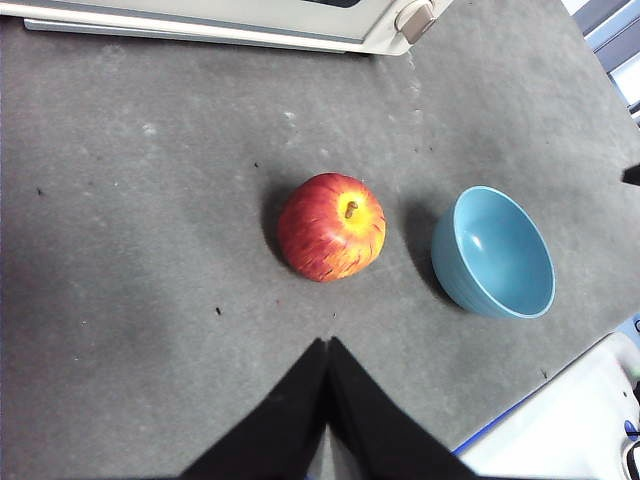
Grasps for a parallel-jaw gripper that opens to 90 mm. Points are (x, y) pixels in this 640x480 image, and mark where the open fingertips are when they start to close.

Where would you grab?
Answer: [[287, 182], [365, 280]]

